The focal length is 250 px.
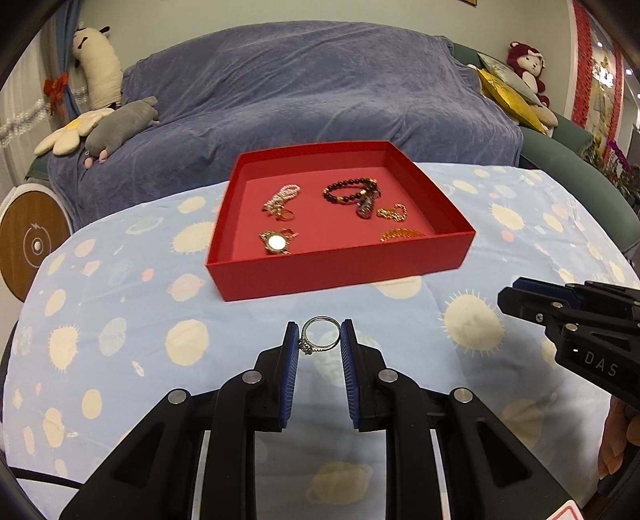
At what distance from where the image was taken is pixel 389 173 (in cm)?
37.1

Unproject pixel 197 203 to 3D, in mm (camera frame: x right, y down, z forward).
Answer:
(-193, -102, 340)

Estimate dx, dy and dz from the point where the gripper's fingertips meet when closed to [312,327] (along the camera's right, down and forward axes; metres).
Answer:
(-0.007, 0.012, 0.065)

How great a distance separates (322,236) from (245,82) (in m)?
1.092

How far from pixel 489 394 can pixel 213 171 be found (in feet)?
2.971

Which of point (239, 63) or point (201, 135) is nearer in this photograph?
point (201, 135)

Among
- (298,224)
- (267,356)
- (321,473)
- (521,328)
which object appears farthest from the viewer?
(298,224)

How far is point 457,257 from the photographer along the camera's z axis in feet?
0.716

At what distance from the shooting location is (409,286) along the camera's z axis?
0.221 meters

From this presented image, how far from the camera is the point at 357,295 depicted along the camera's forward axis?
21.7 centimetres

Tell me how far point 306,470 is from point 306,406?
47 millimetres

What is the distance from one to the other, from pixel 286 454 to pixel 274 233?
20.5cm

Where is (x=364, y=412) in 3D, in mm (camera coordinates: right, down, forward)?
(13, 44, 67)

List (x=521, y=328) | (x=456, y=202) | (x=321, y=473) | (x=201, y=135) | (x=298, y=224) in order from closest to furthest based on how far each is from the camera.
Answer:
(x=321, y=473) → (x=521, y=328) → (x=298, y=224) → (x=456, y=202) → (x=201, y=135)

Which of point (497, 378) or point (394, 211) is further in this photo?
point (394, 211)

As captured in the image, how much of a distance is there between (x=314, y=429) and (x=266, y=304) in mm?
113

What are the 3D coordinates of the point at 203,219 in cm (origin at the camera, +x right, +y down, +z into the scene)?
(-16.1, -6.7, 30.7)

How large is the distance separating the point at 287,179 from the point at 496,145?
104.6cm

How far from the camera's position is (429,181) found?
264mm

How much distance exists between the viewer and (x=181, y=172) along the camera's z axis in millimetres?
728

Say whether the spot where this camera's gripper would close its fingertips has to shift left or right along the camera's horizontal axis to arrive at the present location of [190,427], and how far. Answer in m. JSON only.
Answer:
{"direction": "left", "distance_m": 0.039}

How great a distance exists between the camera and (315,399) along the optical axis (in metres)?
0.156

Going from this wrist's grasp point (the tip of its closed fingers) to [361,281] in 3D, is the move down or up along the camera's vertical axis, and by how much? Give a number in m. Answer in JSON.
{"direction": "up", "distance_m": 0.023}

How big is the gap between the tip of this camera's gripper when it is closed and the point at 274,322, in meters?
0.081

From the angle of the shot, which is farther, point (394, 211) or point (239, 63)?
point (239, 63)

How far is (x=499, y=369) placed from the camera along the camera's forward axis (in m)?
0.155

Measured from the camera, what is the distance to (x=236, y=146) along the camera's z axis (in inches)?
28.55
